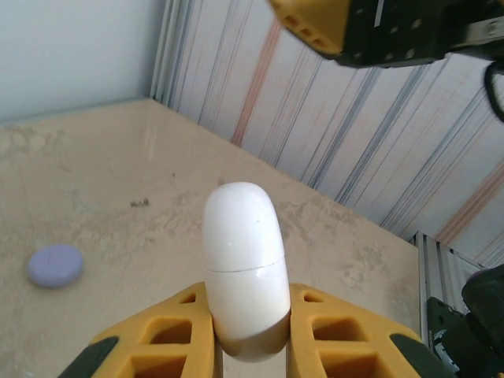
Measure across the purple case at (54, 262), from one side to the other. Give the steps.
True span ≈ 4.7 cm
Edges: (52, 245), (58, 288)
Apparent span = √((58 − 52)² + (288 − 245)²) = 43 px
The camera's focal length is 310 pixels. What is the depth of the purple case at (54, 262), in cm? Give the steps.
Distance from the camera = focal length × true span ÷ apparent span = 310 × 4.7 ÷ 43 = 33.9 cm
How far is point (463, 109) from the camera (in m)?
0.562
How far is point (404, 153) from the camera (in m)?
0.632
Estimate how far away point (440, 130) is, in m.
0.589
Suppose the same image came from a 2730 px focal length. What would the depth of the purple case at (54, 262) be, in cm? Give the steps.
Distance from the camera = focal length × true span ÷ apparent span = 2730 × 4.7 ÷ 43 = 298.4 cm
